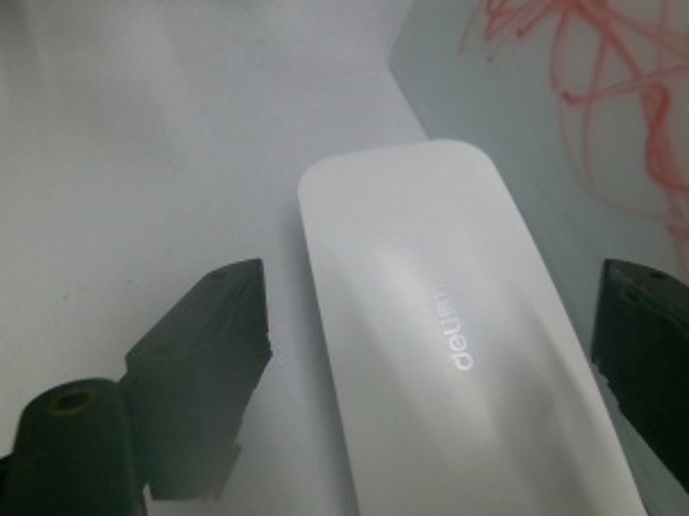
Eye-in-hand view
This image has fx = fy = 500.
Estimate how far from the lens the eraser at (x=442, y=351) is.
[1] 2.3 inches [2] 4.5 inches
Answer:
[2]
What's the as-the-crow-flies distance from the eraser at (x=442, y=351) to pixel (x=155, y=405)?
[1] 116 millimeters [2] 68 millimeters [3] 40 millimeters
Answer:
[2]
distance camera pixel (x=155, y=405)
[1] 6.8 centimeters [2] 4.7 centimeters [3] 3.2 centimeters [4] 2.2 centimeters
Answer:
[1]
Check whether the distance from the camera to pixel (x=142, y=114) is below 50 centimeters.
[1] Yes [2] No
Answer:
[1]
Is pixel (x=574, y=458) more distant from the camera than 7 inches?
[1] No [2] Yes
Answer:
[1]
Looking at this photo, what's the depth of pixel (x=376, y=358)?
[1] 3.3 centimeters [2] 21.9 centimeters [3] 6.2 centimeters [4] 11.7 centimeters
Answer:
[4]
